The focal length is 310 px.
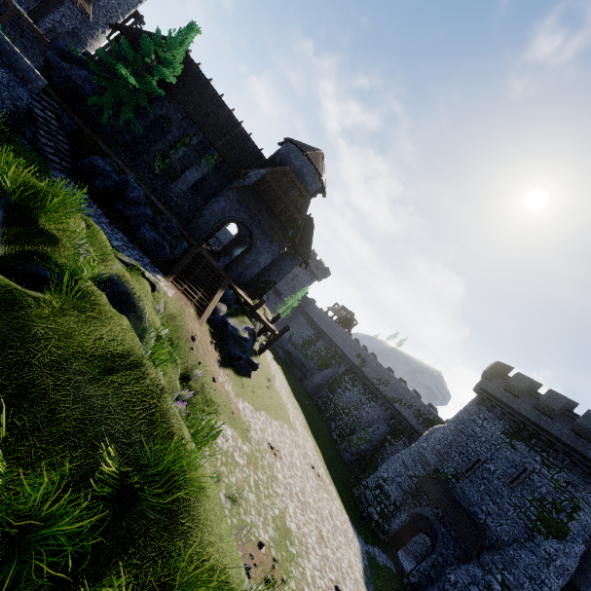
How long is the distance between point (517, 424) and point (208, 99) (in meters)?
34.5

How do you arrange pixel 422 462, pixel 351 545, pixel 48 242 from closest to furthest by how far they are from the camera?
pixel 48 242
pixel 351 545
pixel 422 462

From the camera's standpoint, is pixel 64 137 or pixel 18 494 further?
pixel 64 137

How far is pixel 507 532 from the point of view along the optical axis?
1959cm

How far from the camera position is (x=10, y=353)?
3.69 meters

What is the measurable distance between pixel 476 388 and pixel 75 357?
99.4ft

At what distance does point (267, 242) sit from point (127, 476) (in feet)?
71.7

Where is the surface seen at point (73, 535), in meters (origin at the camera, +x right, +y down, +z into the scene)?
(-2.36, 2.54, 3.31)

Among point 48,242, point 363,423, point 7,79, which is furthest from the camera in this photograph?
point 363,423

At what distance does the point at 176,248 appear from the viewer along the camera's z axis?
63.0ft

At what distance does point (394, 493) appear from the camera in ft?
81.3

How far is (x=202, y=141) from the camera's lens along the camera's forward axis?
2437 cm

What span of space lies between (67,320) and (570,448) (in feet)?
91.7

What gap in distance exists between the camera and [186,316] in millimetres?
16677

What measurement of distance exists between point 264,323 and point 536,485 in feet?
68.6

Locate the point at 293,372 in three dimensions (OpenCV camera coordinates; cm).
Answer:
(-36, 1123, 4585)

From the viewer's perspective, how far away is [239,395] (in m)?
19.8

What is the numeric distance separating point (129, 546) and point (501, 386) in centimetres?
2955

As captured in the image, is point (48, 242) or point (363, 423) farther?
point (363, 423)

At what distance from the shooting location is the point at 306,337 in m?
59.2

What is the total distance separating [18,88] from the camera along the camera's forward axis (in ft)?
44.6

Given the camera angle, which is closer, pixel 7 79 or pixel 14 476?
pixel 14 476

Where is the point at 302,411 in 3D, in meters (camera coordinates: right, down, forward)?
(0.65, 11.82, 32.02)
